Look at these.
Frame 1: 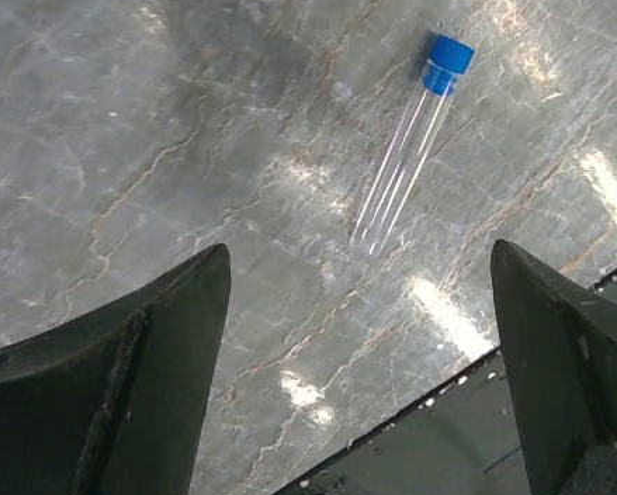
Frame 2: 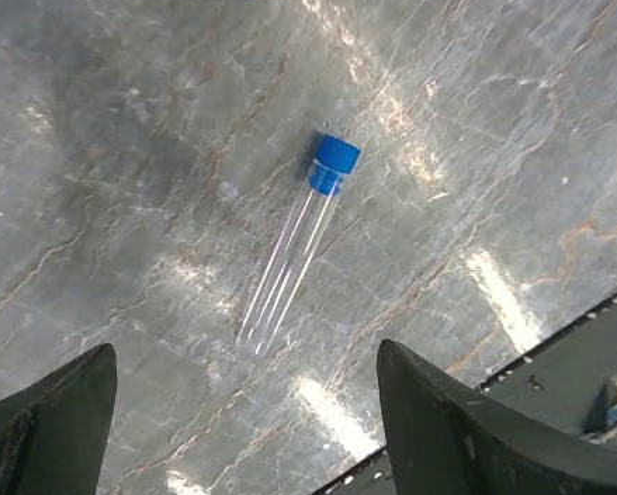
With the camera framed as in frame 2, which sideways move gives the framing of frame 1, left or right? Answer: left
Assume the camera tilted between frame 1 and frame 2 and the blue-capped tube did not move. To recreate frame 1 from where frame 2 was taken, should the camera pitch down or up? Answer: down
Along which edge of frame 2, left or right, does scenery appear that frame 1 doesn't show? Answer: right
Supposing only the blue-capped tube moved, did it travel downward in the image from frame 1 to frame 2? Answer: yes
